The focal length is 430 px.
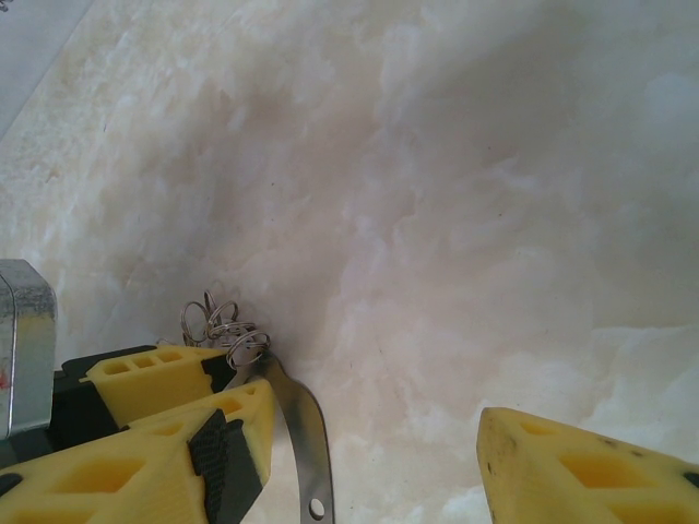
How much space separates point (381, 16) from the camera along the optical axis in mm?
192

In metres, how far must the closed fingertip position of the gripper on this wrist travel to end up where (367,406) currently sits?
0.09

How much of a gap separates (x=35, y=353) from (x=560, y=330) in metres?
0.16

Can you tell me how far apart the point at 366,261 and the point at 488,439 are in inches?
4.26

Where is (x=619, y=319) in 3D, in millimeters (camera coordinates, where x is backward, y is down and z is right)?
(-131, 16, 83)

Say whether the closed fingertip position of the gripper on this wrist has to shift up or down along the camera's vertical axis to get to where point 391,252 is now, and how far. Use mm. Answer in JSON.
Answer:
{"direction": "up", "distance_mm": 41}

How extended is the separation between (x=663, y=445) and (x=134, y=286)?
29.6 centimetres

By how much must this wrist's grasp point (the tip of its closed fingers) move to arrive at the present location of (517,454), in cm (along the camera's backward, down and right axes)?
(2.0, -0.3, 2.8)

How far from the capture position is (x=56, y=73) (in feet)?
1.33

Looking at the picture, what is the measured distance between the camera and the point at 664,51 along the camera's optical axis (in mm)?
130

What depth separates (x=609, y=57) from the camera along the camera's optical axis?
0.14m

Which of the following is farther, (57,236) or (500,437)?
(57,236)

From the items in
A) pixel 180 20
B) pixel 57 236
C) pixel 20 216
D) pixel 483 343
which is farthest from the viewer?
pixel 20 216

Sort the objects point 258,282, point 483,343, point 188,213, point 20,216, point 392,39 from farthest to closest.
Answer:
point 20,216 → point 188,213 → point 258,282 → point 392,39 → point 483,343

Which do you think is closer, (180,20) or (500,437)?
(500,437)

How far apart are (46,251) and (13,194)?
115mm

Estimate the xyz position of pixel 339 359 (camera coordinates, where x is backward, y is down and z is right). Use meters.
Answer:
(-0.191, 0.041, -0.005)

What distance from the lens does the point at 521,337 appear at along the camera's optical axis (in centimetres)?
14.7

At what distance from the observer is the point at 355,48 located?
0.653 feet

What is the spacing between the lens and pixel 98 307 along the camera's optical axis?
0.32m

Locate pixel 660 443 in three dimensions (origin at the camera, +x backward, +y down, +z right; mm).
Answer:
(-123, 51, 90)

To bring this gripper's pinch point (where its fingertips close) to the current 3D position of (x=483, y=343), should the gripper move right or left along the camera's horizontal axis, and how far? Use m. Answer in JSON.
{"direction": "right", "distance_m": 0.048}

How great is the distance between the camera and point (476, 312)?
0.16 metres

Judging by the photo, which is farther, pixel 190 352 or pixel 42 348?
pixel 190 352

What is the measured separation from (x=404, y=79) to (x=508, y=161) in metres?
0.06

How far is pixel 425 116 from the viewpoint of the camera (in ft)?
0.57
